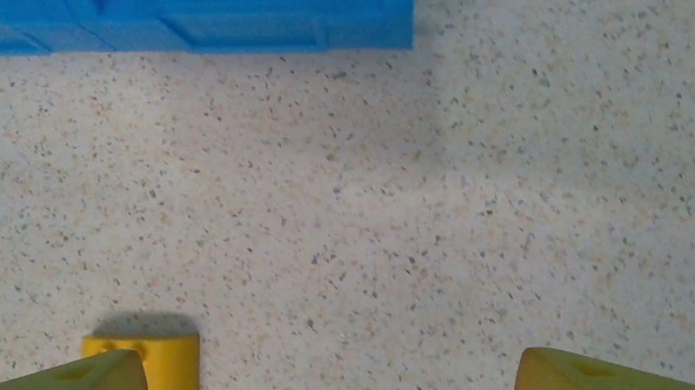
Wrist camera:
Question: How far across, left or right, is the blue tray @ (x=249, y=31) from the jaws in inches?
Answer: 1.4 inches to the left.

Question: In this image, how far are the gripper's fingertips from the single yellow brick @ (x=161, y=368) in inches?
Answer: 6.2 inches.

Question: Tell me the along-axis distance from the gripper's tips to the blue tray @ (x=249, y=31). Answer in inches.
Answer: 6.1 inches.

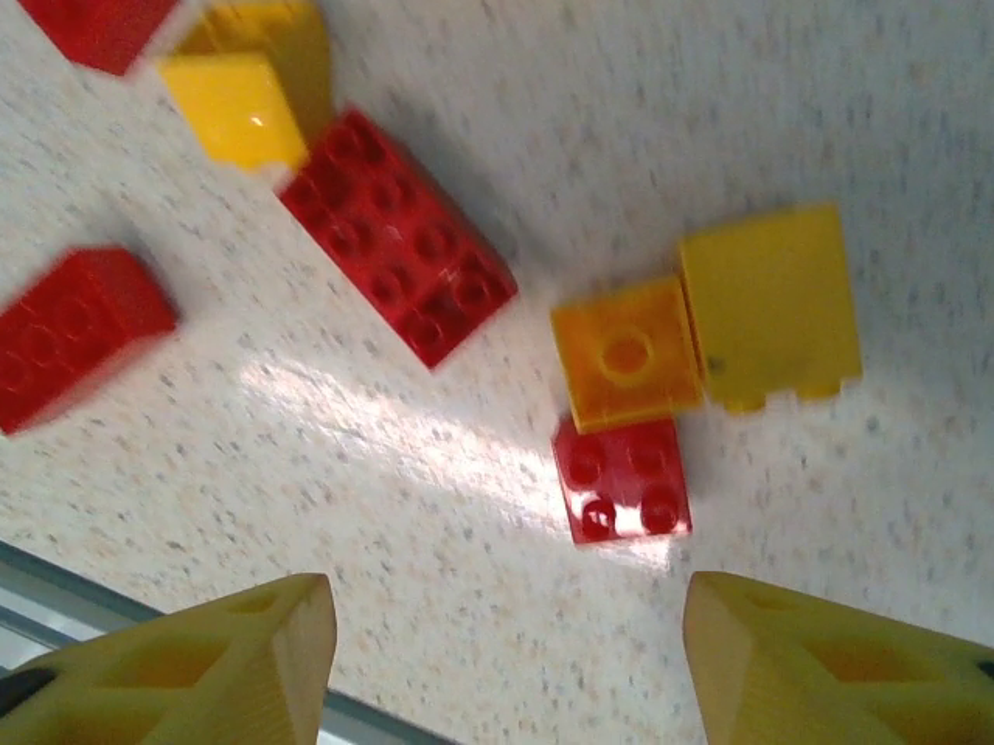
Question: How far across, left or right, is the small square red plastic brick from the jaws in inches?
Answer: 1.2 inches to the right.

Question: Tell me the along-axis distance from the gripper's tips to the small square red plastic brick. Answer in inches.
Answer: 2.5 inches.

